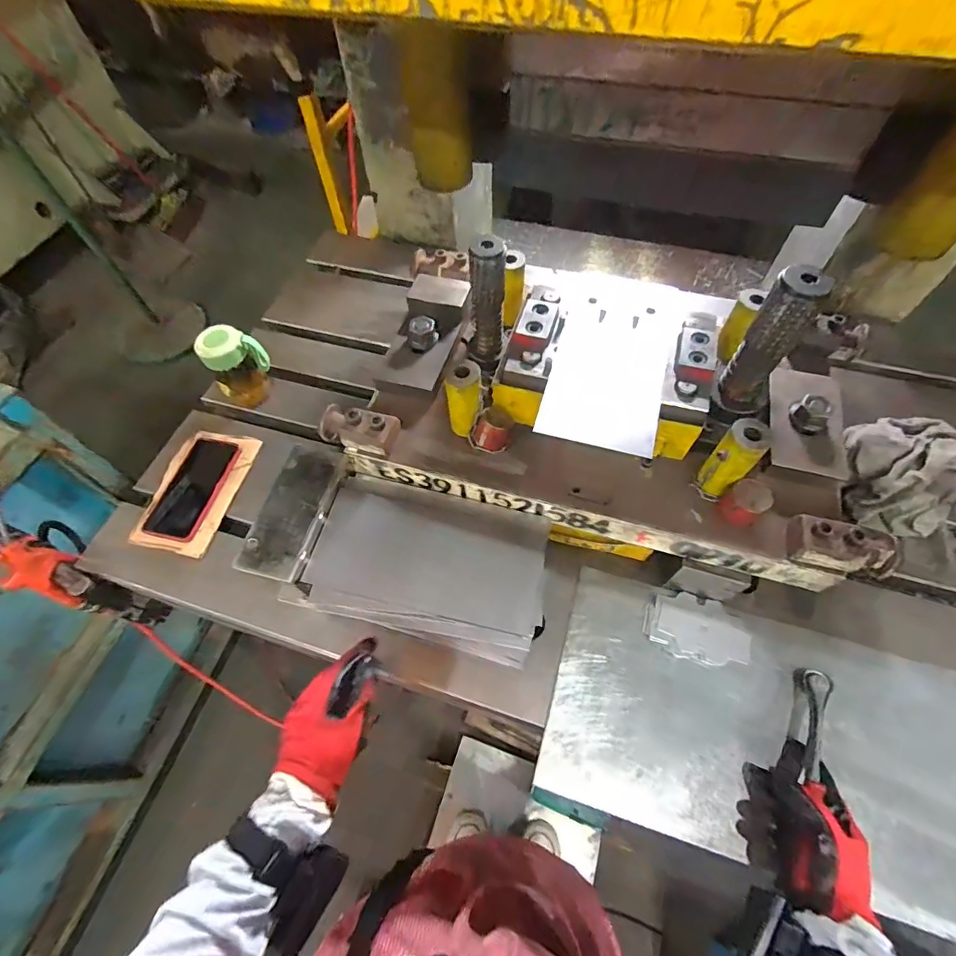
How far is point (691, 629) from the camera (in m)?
0.57
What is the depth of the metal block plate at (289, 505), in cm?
54.6
